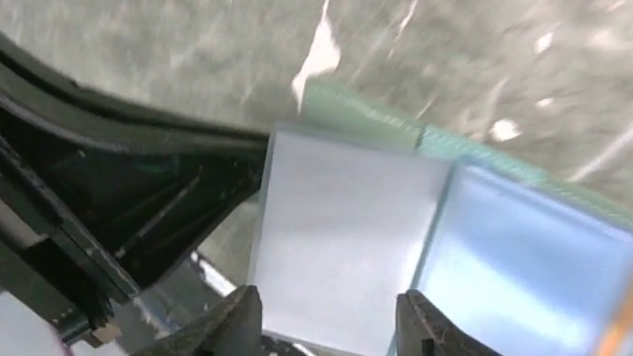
Euclidean distance, fingertips → the orange credit card at pixel column 632, row 306? Answer: 9.1 cm
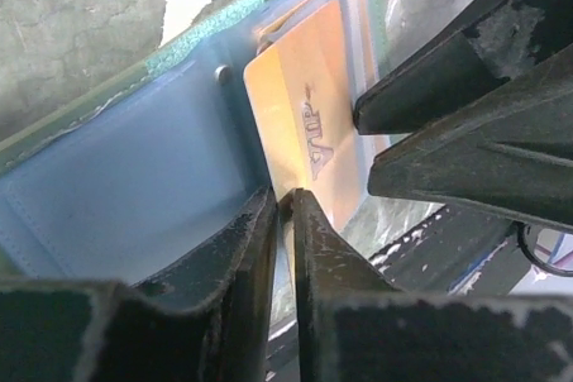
Euclidean distance, fingertips → the card holder at pixel column 119, row 176? Answer: 5.5 cm
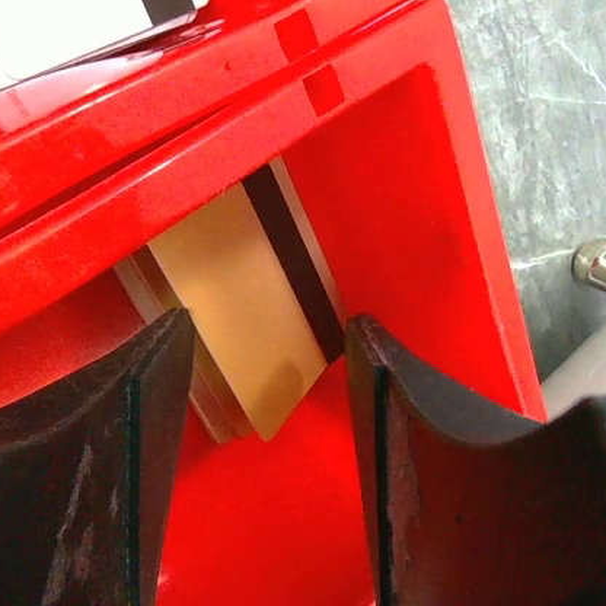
Euclidean distance, fingertips → the gold-tan card at pixel column 236, row 300? Answer: 2.4 cm
